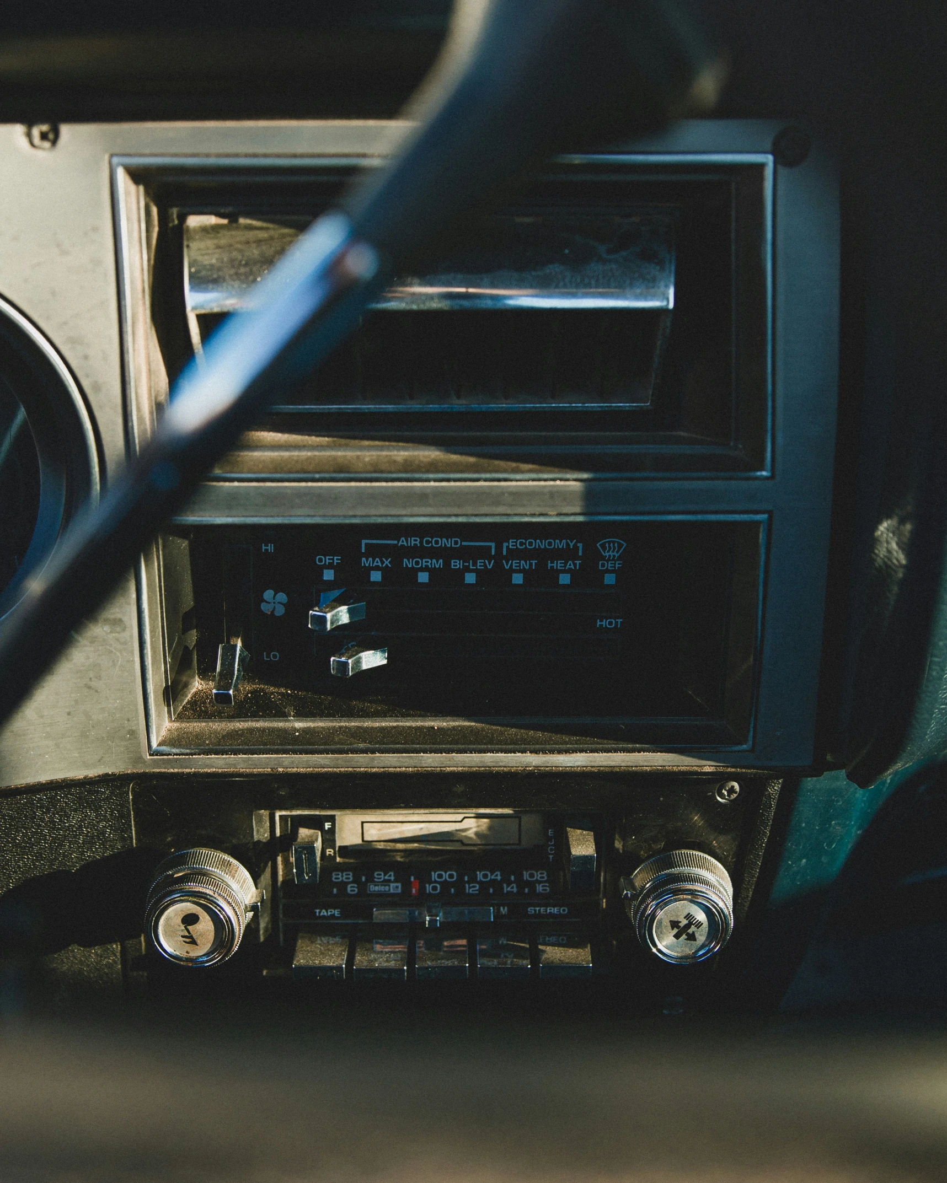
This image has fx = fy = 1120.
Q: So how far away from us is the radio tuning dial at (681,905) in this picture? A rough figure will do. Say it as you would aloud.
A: thirteen inches
